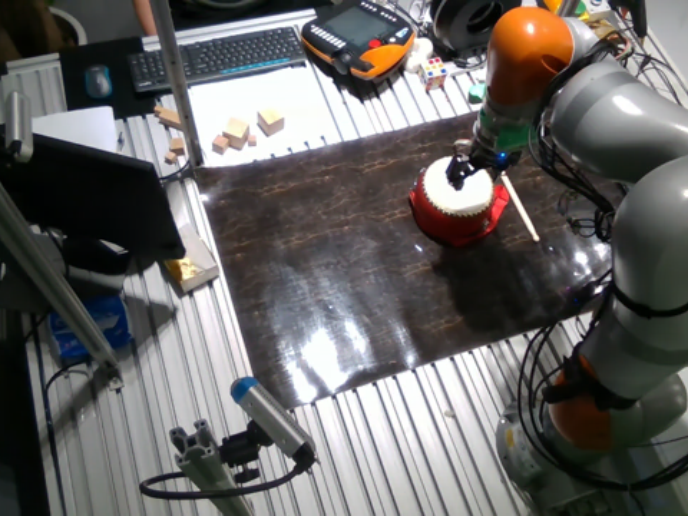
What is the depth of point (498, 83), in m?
1.02
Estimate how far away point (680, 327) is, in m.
0.80
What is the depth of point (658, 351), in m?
0.84
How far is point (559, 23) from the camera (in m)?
0.97
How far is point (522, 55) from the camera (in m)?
0.95
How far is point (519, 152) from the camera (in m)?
1.26
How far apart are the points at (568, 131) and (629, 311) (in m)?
0.25
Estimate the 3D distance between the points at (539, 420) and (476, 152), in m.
0.50
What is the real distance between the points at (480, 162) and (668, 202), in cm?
57.1
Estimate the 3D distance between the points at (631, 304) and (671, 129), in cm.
22.1
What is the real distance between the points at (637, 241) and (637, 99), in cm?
20.9
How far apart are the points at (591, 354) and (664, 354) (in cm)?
10.9
